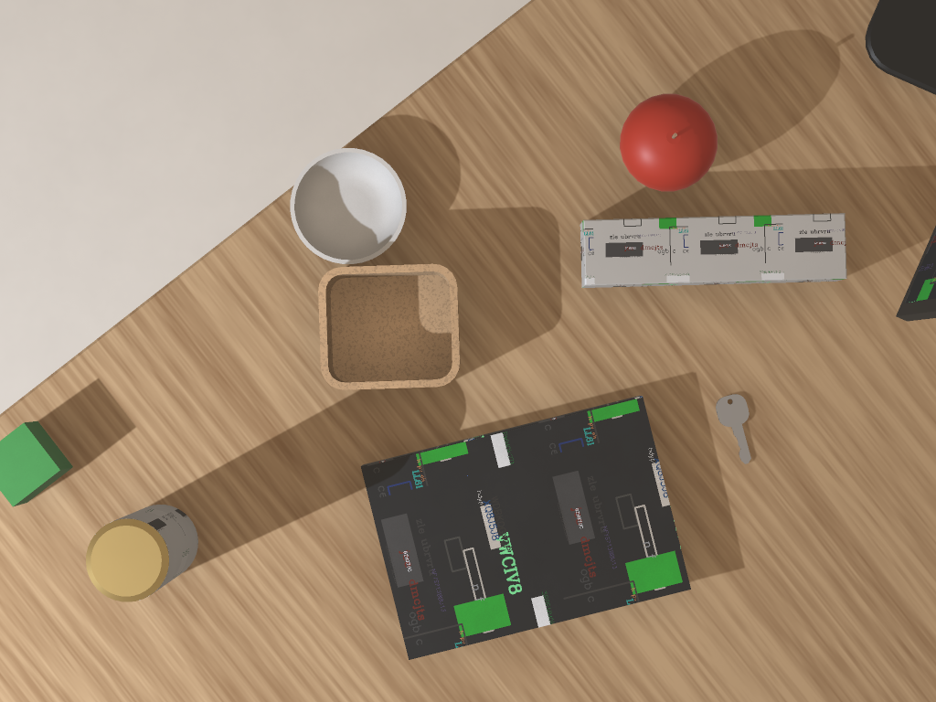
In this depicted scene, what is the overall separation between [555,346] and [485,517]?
131 millimetres

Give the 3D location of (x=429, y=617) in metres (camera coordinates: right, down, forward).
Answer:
(-0.027, 0.185, 1.268)

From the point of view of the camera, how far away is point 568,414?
127.1cm

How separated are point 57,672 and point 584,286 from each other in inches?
18.14

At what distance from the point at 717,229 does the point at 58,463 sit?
48.2 cm

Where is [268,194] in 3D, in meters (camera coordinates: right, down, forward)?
(-0.231, -0.182, 2.116)

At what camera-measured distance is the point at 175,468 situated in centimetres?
129.3

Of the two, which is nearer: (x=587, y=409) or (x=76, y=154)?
(x=587, y=409)

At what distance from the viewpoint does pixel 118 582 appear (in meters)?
1.158

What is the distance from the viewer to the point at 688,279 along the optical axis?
125.5 centimetres

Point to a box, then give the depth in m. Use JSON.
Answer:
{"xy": [713, 250], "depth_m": 1.256}

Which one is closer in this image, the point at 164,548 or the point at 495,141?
the point at 164,548

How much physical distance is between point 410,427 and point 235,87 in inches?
36.55

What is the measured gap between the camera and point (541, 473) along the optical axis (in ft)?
4.165

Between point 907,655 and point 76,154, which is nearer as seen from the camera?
point 907,655

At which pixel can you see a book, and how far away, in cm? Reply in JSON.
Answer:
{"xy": [526, 527], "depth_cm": 126.9}

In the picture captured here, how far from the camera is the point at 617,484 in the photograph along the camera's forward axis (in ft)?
4.164

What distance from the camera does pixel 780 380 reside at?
129.4 cm

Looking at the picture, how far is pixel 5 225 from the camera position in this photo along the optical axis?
6.943ft
